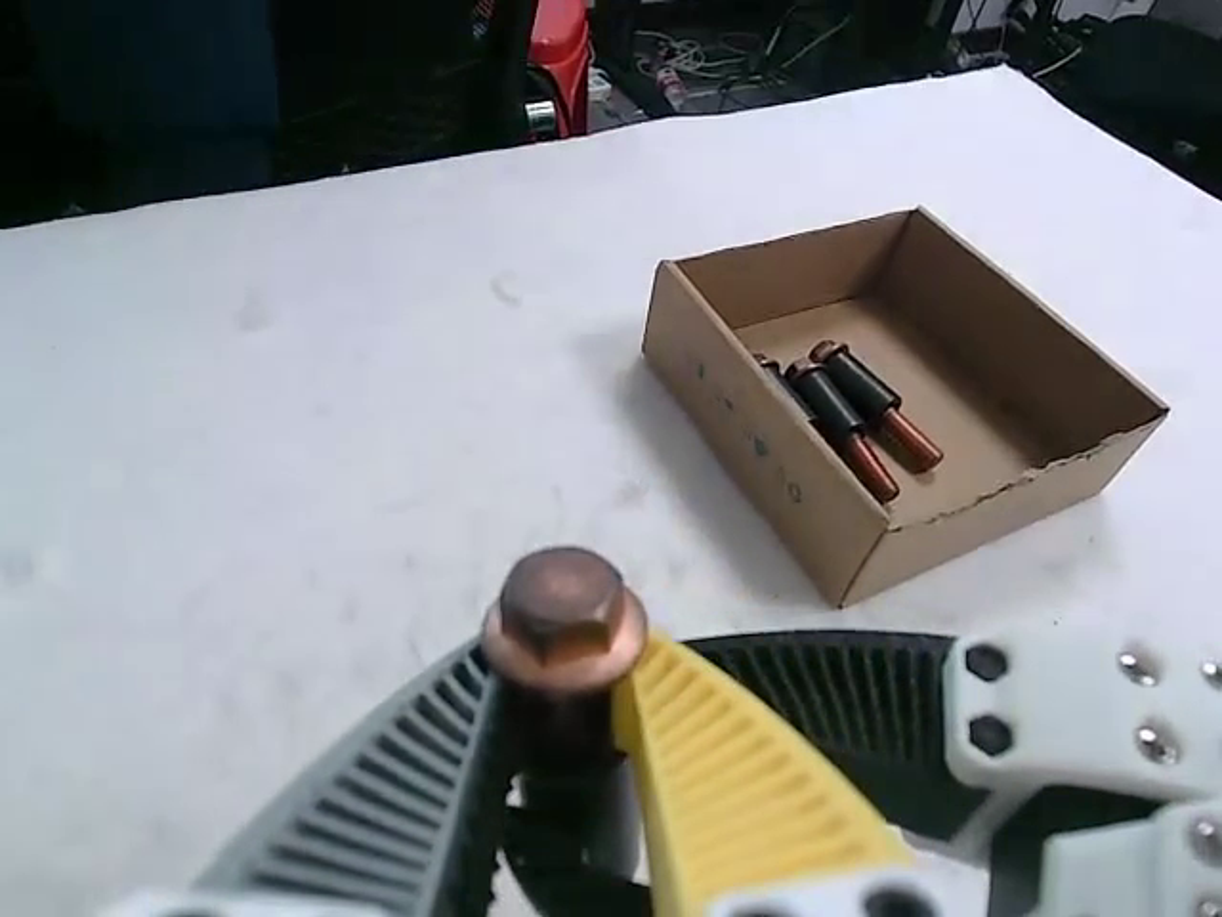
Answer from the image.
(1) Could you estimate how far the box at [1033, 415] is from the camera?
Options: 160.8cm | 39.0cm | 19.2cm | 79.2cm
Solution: 39.0cm
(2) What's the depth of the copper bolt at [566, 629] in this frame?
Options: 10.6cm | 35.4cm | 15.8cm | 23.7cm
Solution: 10.6cm
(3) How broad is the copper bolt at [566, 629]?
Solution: 1.9cm
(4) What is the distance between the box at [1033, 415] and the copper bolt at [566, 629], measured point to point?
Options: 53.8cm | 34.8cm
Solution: 34.8cm
